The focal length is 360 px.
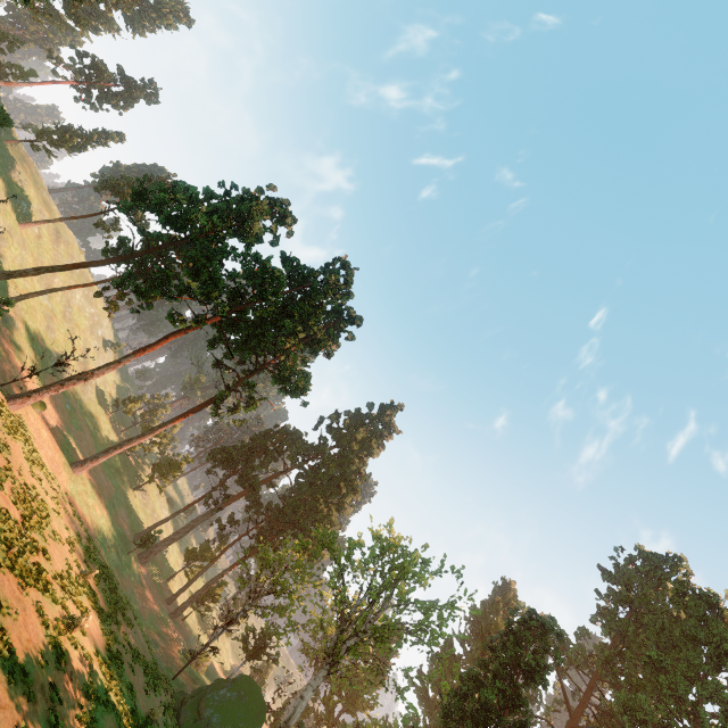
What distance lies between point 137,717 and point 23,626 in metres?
9.23

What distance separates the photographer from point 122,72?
62.0 m

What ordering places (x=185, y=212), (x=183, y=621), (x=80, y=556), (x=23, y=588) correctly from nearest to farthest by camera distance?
(x=23, y=588), (x=80, y=556), (x=185, y=212), (x=183, y=621)

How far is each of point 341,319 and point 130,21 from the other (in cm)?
8147

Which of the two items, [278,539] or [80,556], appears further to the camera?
[278,539]

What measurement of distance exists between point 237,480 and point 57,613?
4026 cm

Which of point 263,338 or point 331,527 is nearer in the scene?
point 263,338

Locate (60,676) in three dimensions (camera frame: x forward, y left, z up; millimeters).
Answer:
(13023, 10846, -11172)

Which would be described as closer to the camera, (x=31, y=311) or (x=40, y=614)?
(x=40, y=614)

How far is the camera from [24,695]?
10.4 metres

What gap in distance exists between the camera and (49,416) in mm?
36188

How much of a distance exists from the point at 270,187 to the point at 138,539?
4575cm

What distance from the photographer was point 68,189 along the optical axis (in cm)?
7506

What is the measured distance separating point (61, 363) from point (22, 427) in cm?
757

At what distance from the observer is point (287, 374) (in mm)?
40219

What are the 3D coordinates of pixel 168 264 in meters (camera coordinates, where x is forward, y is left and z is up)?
(45.56, 24.42, 12.46)

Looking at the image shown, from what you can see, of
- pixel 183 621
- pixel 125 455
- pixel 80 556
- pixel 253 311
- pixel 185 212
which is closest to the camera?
pixel 80 556

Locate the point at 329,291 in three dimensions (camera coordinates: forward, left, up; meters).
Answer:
(43.44, 4.14, 8.62)

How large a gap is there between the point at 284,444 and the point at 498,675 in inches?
1562

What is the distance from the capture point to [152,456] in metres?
78.5

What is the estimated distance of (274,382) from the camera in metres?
41.7

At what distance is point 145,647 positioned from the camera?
25.6m

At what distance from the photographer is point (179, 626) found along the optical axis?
137 feet
